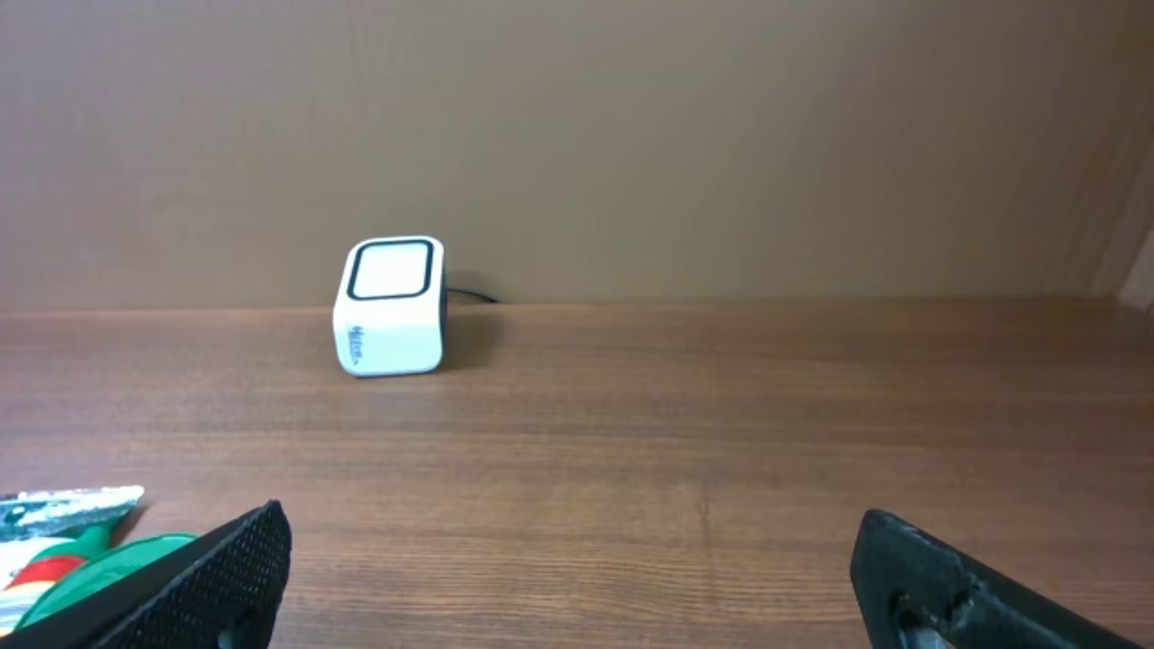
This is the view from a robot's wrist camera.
Operator: The scanner: how wide, in centimeters?
Robot: roughly 9.5 cm
Operator: Tell me how far into the scene the scanner sits, measured from the camera. I need it in centimeters.
Robot: roughly 49.6 cm
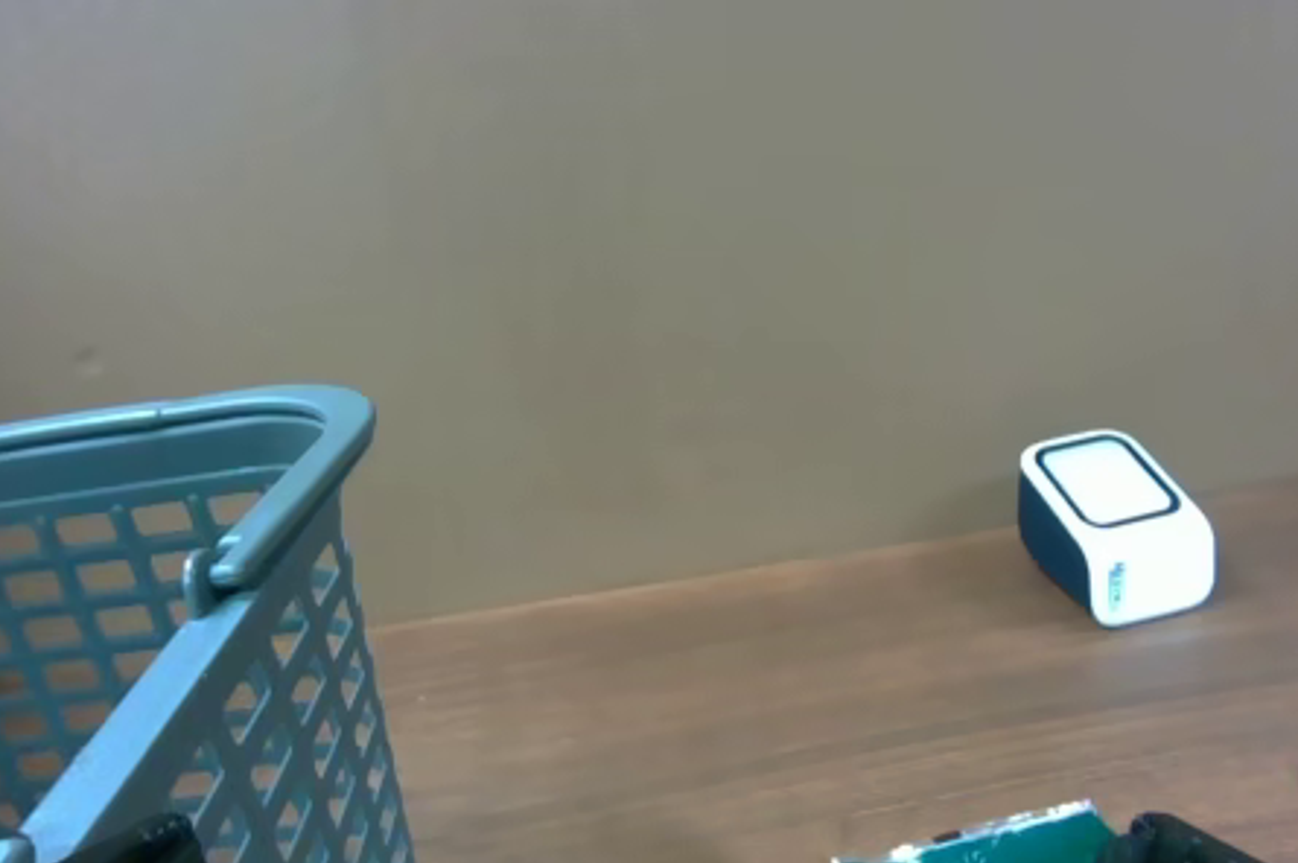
Operator: Tell me how far into the scene the scanner sits, measured from the camera. I need it in centimeters.
Robot: roughly 61.1 cm
